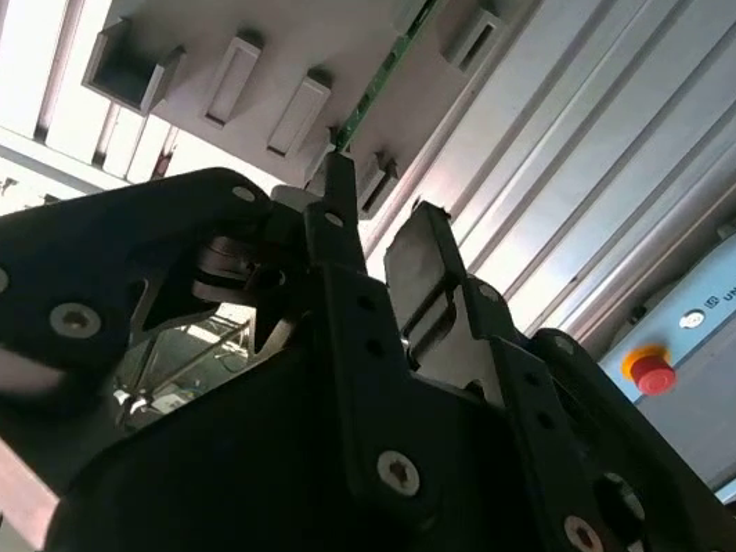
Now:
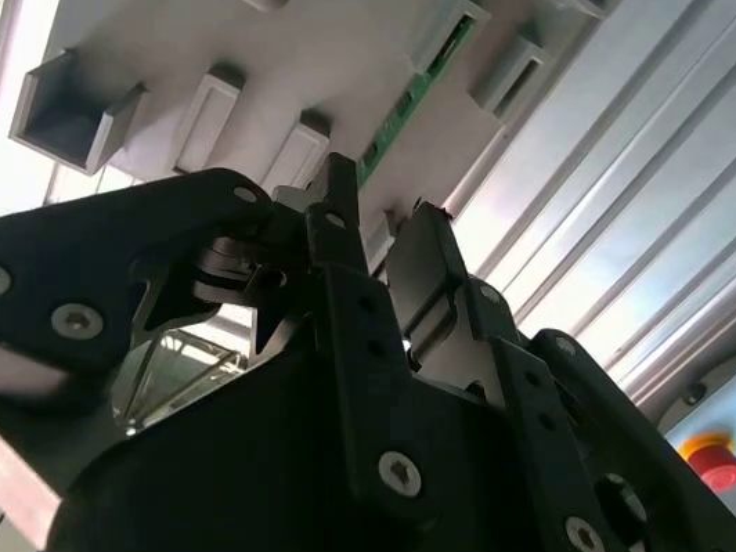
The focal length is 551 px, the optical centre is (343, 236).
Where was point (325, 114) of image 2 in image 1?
[328, 70]
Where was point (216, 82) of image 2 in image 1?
[242, 43]
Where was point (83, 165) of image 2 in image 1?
[139, 107]
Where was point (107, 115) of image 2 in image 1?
[159, 66]
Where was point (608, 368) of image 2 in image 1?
[565, 296]
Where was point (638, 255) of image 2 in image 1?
[585, 193]
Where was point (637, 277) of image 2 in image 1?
[585, 213]
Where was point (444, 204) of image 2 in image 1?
[424, 148]
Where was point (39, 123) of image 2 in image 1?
[102, 75]
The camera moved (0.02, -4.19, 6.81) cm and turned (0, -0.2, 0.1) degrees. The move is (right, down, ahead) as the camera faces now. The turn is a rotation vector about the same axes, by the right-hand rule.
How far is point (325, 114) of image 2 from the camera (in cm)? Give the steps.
In image 1: (328, 70)
Lens distortion: small
Without the rotation = (328, 70) rotated by (0, 0.2, -0.1) degrees = (330, 70)
Parallax in y = 70 - 114 = -44 px
Pixels from centre = 70 - 236 = -166 px
Depth = (focal length * move down - pixels from centre * move ahead) / parallax = (551 * (-4.19) - (-166) * 6.81) / (-44) = (-2308.69 - (-1130.46)) / (-44) = -1178.23 / (-44) = 26.8 cm
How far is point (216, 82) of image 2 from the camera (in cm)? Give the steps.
In image 1: (242, 43)
Lens distortion: small
Without the rotation = (242, 43) rotated by (0, 0.2, -0.1) degrees = (244, 43)
Parallax in y = 43 - 82 = -39 px
Pixels from centre = 43 - 236 = -193 px
Depth = (focal length * move down - pixels from centre * move ahead) / parallax = (551 * (-4.19) - (-193) * 6.81) / (-39) = (-2308.69 - (-1314.33)) / (-39) = -994.36 / (-39) = 25.5 cm
